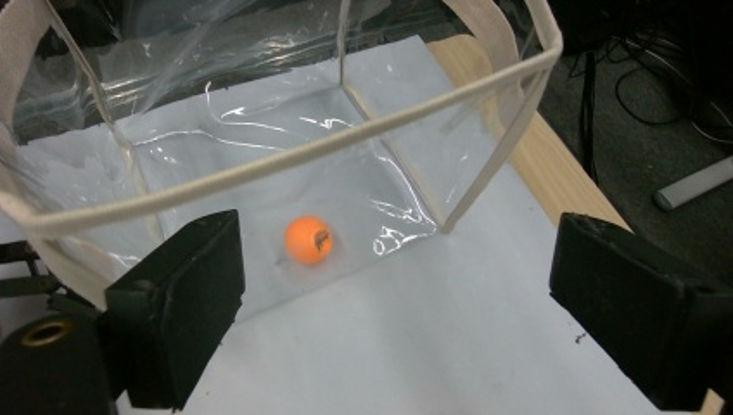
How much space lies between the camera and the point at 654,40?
1.501 meters

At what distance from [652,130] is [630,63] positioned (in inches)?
12.64

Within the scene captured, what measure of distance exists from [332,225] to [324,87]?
0.165m

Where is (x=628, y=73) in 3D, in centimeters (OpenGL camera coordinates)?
(100.7, 51.3, -143.0)

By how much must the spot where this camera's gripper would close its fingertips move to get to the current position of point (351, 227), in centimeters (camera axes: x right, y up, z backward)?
(-2.2, -1.3, -24.2)

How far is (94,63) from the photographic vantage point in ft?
0.941

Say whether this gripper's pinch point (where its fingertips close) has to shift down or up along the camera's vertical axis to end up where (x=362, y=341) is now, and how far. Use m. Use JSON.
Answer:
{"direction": "down", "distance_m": 0.106}

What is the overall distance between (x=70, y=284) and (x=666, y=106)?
1.787 m

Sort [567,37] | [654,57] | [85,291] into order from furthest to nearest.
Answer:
[654,57] > [567,37] > [85,291]

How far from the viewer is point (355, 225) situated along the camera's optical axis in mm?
355

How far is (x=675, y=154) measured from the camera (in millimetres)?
1288

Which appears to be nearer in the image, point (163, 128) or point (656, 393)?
point (656, 393)

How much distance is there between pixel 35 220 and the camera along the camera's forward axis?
11.0cm

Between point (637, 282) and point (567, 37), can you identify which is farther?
point (567, 37)

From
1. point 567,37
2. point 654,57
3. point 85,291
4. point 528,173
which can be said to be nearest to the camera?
point 85,291

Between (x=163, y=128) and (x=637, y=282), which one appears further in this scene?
(x=163, y=128)

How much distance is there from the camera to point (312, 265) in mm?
335

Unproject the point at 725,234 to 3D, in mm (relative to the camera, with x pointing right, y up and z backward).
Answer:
(1126, -86, -1171)

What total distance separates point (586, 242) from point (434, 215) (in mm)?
288

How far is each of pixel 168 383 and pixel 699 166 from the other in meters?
1.694

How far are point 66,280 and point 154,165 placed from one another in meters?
0.244

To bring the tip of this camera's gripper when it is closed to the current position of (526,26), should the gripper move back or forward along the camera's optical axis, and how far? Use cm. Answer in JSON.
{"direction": "forward", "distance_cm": 10.7}

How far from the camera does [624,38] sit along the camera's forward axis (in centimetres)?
146.8

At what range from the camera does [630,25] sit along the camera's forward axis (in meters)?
1.410

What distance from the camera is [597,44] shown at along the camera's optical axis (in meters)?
1.397

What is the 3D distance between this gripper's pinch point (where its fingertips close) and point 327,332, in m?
0.227

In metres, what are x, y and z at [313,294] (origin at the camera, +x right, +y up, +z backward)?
(-0.045, -0.076, -0.325)
